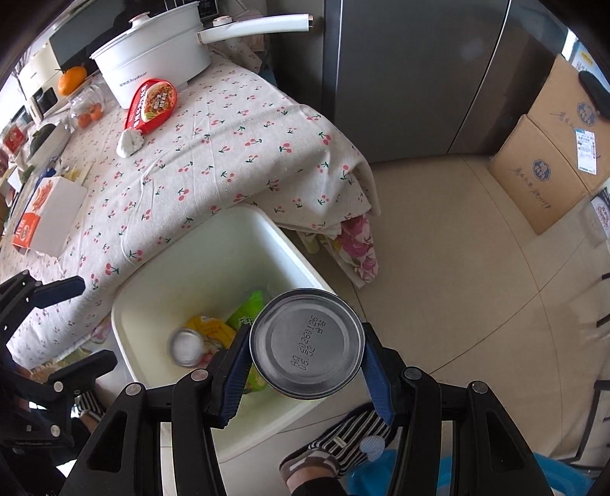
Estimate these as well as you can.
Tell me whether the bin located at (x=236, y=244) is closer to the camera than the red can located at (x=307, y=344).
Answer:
No.
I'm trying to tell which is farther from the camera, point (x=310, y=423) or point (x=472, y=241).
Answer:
Point (x=472, y=241).
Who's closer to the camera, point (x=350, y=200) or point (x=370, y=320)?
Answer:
Point (x=350, y=200).
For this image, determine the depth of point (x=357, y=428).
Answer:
31.5 cm.
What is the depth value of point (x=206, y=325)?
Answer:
34.1 cm.
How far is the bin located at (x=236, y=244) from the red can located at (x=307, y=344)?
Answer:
20.9 cm.
